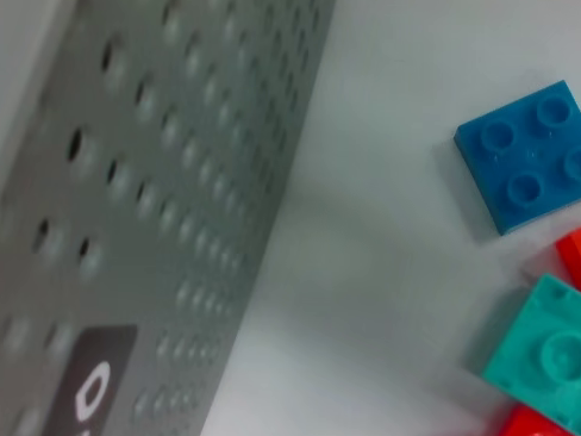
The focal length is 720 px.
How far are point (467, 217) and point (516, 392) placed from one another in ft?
0.157

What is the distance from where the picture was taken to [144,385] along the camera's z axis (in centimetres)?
12.1

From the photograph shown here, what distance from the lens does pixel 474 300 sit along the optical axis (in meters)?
0.194

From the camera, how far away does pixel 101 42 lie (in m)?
0.074

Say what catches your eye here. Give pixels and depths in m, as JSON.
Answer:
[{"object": "black label", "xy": [76, 430], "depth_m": 0.099}, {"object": "blue block", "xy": [535, 154], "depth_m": 0.190}, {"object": "teal block", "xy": [567, 357], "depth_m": 0.181}, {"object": "white bench", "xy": [368, 307], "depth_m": 0.196}, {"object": "storage bin", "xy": [142, 186], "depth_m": 0.095}]

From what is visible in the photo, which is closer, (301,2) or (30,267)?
(30,267)

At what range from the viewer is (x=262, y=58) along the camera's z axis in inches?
5.35

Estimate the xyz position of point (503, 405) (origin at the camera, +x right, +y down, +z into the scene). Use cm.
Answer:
(5.6, 4.9, 18.9)

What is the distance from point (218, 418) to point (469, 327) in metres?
0.072

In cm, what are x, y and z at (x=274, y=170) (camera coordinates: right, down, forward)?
(-0.4, -1.1, 17.2)

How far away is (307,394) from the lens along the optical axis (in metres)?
0.194

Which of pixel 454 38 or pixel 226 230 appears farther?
pixel 454 38

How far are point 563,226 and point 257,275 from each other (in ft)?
0.273

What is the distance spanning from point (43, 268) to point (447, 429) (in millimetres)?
141

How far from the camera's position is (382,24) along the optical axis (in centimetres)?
21.0

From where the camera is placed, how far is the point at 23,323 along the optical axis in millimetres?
75

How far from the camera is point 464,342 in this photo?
192mm

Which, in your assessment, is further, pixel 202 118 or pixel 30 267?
pixel 202 118
